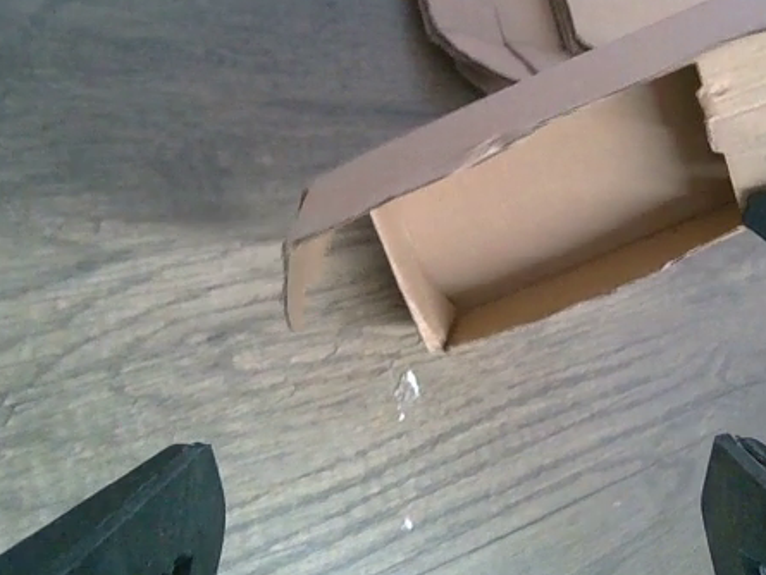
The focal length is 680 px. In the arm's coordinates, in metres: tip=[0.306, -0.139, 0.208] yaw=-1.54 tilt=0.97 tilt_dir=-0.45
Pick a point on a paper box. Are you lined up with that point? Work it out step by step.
Paper box: at (558, 190)
Spot straight below the gripper: (165, 498)
Error right in the picture ≈ 0.135 m
Error up in the picture ≈ 0.130 m
Picture right, in the arm's axes = (cos(yaw), sin(yaw)) = (cos(-1.54), sin(-1.54)) = (0.031, -1.000)
Picture up, in the arm's axes = (-sin(yaw), cos(yaw)) = (1.000, 0.031)
Move = error right × picture right + error up × picture up = 0.135 × (0.031, -1.000) + 0.130 × (1.000, 0.031) = (0.134, -0.131) m
Goal = tip + move = (0.306, -0.139) + (0.134, -0.131) = (0.440, -0.270) m
Distance to move = √(0.134² + (-0.131)²) = 0.187 m
Lined up (within 0.02 m)? 0.187 ≥ 0.02, so no
